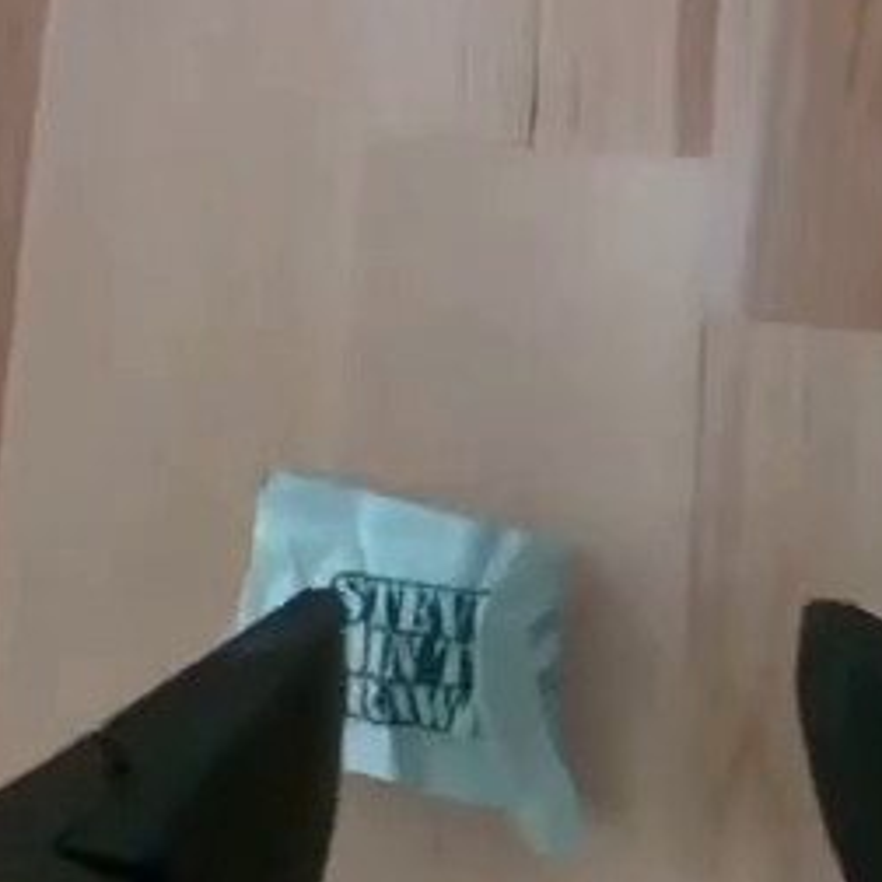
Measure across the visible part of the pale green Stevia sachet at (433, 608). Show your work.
True size ≈ 3.3 cm
Endpoints: (388, 777), (459, 517)
Size in the image = √((459 − 388)² + (777 − 517)²) = 270 px
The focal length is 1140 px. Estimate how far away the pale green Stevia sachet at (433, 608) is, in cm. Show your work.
Depth = focal length × true size ÷ size in the image = 1140 × 3.3 ÷ 270 = 13.9 cm
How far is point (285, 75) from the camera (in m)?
0.152
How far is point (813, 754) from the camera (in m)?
0.103
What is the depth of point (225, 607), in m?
0.148
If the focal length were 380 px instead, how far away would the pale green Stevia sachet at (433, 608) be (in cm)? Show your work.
Depth = focal length × true size ÷ size in the image = 380 × 3.3 ÷ 270 = 4.6 cm
